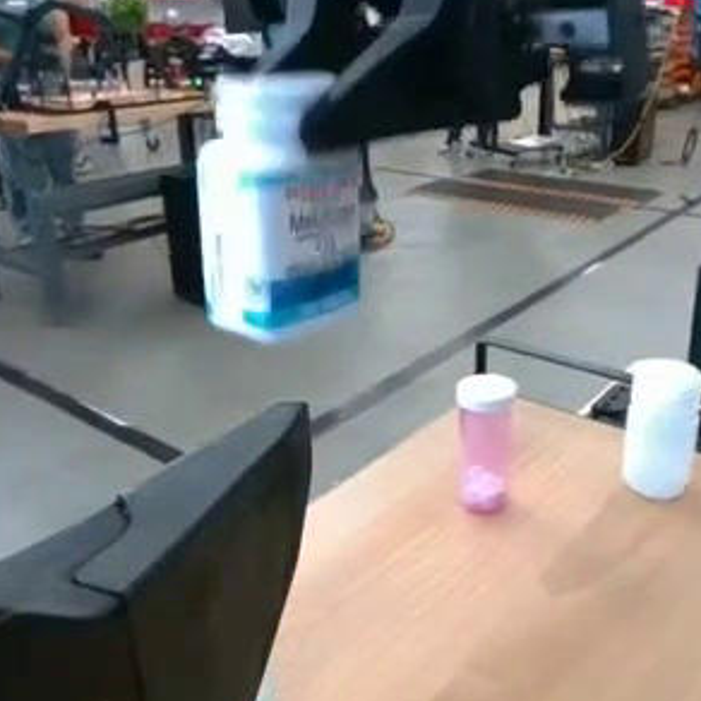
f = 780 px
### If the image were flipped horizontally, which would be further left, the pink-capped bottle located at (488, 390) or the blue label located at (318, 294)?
the pink-capped bottle

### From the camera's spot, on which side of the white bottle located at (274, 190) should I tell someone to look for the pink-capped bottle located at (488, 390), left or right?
right

